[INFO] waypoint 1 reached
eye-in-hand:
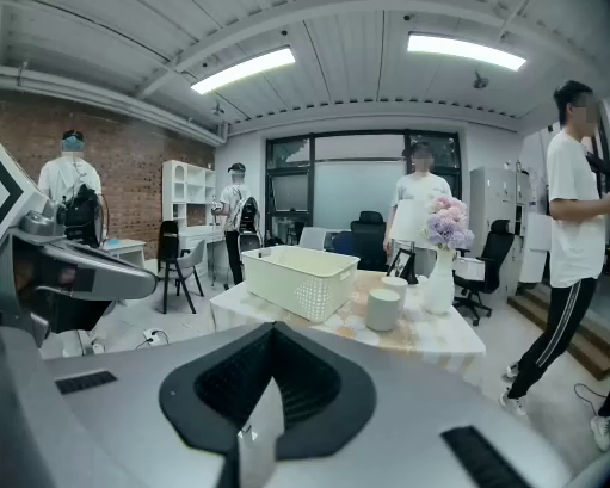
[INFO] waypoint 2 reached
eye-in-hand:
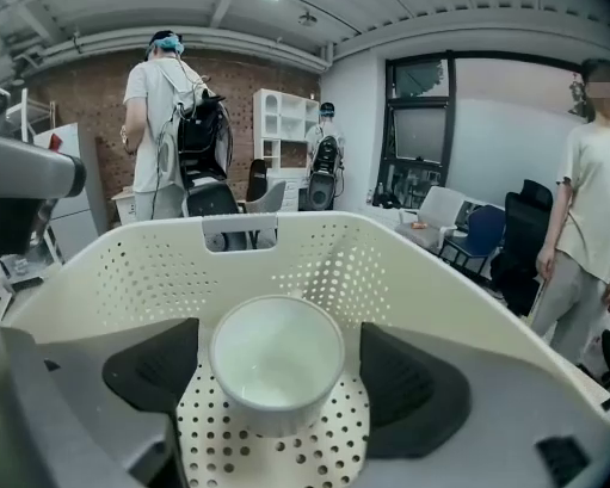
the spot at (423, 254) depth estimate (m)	0.12
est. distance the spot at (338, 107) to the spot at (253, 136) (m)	1.43
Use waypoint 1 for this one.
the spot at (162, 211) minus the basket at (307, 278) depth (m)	1.87
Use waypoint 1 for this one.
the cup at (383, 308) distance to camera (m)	0.43
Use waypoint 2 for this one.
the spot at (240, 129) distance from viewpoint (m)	2.16
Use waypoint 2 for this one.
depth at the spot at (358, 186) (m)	2.67
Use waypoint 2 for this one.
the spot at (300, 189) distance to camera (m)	2.49
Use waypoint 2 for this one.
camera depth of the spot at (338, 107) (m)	2.46
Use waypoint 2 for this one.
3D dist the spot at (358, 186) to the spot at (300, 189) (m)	0.91
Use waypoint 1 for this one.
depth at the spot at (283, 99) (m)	2.36
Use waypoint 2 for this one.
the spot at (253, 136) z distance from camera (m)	2.30
